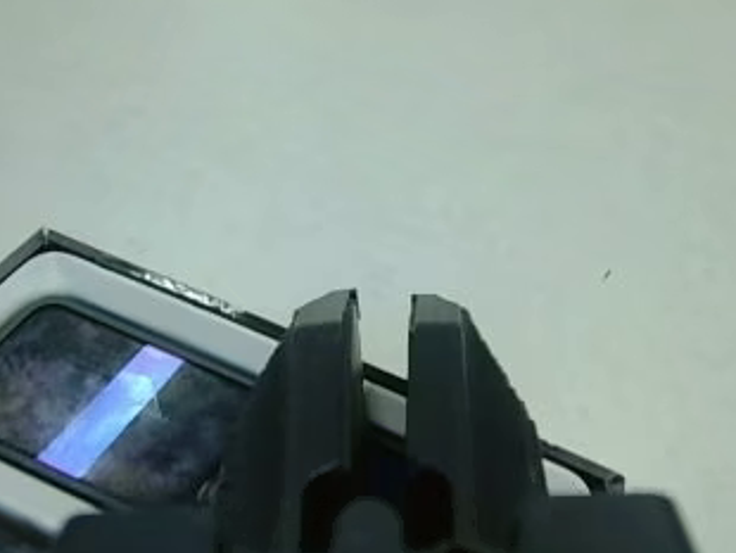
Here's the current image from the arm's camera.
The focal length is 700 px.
Figure out whether the spot at (689, 255) or the spot at (549, 414) is nearer the camera. the spot at (549, 414)
From the camera's point of view, is the spot at (58, 423) or the spot at (620, 172) farther away? the spot at (620, 172)
which one closer to camera, the spot at (131, 304) or the spot at (262, 74)? the spot at (131, 304)
Measure the straight-line distance from the spot at (262, 74) to the spot at (620, 428). I need it in centimetres. 13.1 cm
Say the depth of the spot at (620, 428). I need it in centimetres. 13.4 cm
